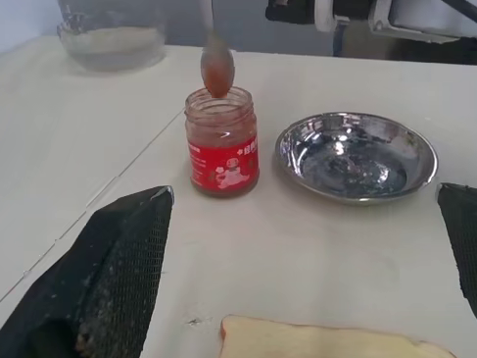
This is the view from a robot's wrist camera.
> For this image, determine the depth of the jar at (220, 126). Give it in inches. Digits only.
11.4
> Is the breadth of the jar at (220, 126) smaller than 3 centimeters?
nope
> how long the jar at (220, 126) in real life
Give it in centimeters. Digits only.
7.9
